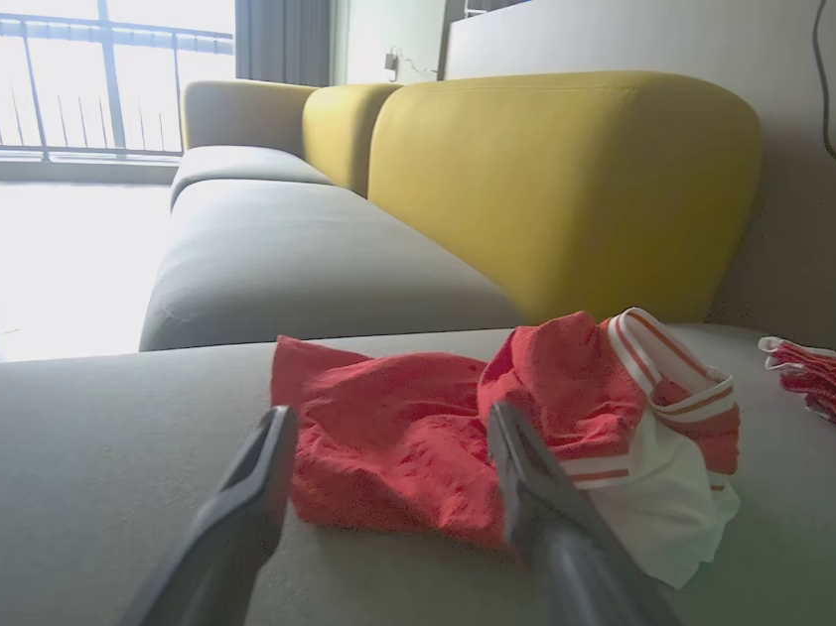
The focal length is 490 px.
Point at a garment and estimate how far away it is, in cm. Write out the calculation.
Pixel: (628, 408)
Edge pixels: (272, 381), (736, 461)
Span in pixels = √((736 - 272)² + (461 - 381)²) = 471 px
Physical span ≈ 29.2 cm
Depth = focal length × physical span / span in pixels = 490 × 29.2 / 471 = 30.4 cm
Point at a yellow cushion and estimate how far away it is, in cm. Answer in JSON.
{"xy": [575, 177], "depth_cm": 72.8}
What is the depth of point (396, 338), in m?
0.522
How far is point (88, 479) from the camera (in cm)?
29.4
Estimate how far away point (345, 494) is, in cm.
26.6
